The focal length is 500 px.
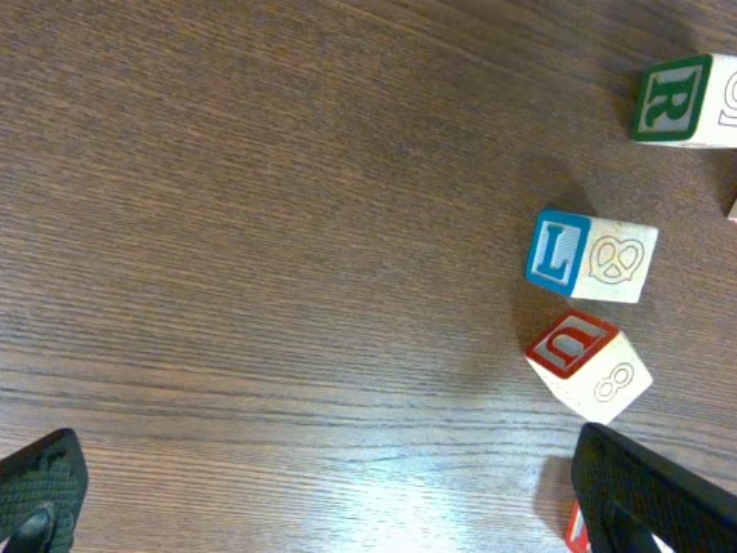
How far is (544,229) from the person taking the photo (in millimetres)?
207

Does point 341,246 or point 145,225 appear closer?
point 145,225

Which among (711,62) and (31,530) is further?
(711,62)

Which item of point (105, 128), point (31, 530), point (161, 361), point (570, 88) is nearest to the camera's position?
point (31, 530)

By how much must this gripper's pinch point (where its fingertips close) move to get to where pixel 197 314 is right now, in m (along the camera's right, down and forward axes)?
(-0.056, -0.020, 0.086)

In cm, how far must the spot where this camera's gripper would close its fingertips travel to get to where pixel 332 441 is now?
12.0

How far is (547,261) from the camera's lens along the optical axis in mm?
203

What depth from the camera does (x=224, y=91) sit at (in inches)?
6.56

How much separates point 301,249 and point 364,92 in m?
0.061

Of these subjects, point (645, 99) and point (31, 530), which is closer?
point (31, 530)

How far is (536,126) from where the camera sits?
202 millimetres

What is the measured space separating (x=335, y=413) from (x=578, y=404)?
0.097 m

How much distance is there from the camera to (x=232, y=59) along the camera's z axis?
0.165 meters

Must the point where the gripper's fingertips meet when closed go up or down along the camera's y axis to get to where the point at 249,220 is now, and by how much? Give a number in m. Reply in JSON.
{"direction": "up", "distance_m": 0.054}

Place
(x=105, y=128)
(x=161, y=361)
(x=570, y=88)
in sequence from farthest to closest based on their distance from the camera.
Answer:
(x=570, y=88) > (x=161, y=361) > (x=105, y=128)

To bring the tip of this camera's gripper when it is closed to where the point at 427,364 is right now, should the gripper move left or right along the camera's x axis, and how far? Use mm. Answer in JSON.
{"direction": "right", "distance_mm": 32}

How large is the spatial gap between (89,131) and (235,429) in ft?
0.400

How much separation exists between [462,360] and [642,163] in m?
0.113

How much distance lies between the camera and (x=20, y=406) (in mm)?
170

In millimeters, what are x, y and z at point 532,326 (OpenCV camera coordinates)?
(71, 22, 223)

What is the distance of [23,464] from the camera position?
0.073 metres

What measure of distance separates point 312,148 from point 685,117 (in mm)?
137

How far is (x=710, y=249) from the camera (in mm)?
241

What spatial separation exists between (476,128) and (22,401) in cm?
19.7

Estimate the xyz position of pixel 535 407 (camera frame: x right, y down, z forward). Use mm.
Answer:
(76, 60, 234)

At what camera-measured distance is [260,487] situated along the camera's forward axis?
0.204m

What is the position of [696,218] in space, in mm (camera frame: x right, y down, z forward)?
(148, -26, 235)
